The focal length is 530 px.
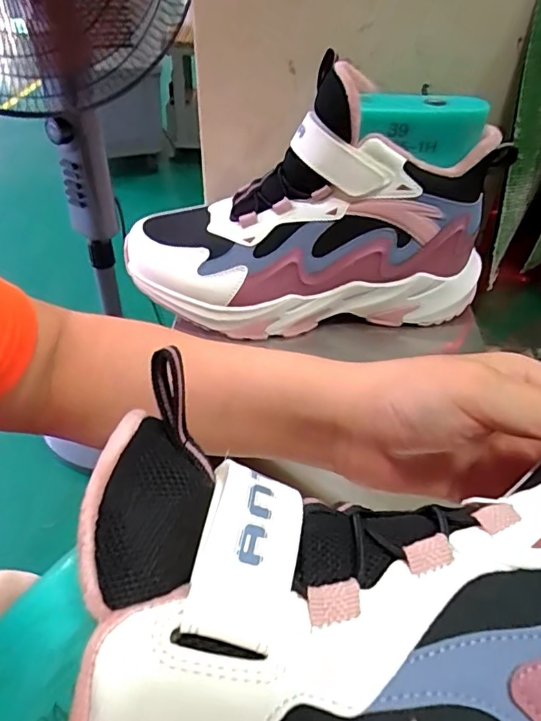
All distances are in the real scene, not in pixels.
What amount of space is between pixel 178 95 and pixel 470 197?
2097 millimetres

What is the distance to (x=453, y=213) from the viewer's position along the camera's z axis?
1.196 ft

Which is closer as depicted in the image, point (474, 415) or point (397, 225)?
point (474, 415)

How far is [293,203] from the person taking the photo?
1.196ft

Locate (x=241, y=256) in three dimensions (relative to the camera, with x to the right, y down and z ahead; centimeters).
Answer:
(-2.0, -7.3, 37.6)

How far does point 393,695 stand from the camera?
4.53 inches

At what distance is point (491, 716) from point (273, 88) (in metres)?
0.407

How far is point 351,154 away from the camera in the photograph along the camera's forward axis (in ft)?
1.124

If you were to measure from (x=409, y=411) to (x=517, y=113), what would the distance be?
27.1 centimetres

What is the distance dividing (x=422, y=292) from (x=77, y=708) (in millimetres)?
343

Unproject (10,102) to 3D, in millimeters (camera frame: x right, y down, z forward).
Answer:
(-356, -353, 732)

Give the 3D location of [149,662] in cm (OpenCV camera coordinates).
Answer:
(-2.6, 6.4, 11.4)

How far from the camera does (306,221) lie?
366mm

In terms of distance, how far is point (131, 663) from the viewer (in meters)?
0.113

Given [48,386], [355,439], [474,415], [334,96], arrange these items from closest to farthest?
1. [474,415]
2. [355,439]
3. [48,386]
4. [334,96]

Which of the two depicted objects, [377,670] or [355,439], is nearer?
[377,670]

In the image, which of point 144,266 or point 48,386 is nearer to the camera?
point 48,386

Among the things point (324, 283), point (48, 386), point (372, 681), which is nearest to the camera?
point (372, 681)

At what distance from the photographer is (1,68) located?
2.289 ft

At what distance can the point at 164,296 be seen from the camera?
1.286 feet

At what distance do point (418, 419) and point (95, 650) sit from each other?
14.0 centimetres

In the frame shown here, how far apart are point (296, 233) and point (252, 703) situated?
0.990 ft

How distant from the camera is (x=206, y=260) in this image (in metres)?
0.380
